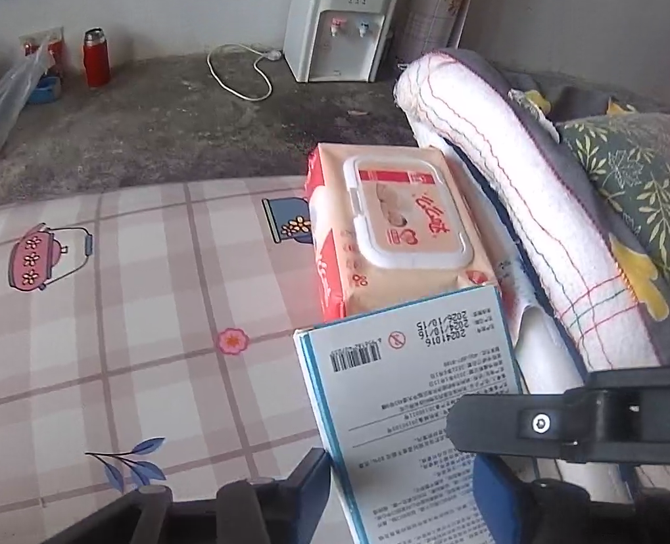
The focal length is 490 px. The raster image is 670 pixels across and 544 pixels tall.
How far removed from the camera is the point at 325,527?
0.819ft

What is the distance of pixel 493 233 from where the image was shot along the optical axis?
1.242 feet

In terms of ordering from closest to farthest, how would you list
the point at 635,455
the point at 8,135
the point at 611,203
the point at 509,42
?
1. the point at 635,455
2. the point at 611,203
3. the point at 8,135
4. the point at 509,42

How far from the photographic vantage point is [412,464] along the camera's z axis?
0.154 metres

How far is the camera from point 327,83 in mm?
1517

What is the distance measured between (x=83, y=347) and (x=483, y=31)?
180.8 centimetres

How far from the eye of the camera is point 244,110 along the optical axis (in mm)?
1355

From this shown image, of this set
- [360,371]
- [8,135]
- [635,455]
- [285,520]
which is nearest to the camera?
[635,455]

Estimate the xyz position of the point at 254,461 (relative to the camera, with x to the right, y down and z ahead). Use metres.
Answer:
(-0.049, 0.109, 0.271)

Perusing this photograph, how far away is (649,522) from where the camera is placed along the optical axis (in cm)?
6.8

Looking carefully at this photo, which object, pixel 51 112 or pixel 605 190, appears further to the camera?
pixel 51 112

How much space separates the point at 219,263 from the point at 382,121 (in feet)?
3.807

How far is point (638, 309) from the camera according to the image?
0.277m

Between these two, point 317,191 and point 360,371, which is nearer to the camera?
point 360,371

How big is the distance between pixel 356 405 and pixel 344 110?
1371 millimetres

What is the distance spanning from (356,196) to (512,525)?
0.910 feet

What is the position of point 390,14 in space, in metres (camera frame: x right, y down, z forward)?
(0.141, -0.801, 1.363)

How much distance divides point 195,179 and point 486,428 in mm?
1113

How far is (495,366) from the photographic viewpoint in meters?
0.167

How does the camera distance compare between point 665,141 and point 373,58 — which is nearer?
point 665,141

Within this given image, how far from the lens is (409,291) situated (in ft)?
0.997

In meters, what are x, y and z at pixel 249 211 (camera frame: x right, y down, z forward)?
(-0.071, -0.051, 0.404)

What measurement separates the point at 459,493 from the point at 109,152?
127.4cm
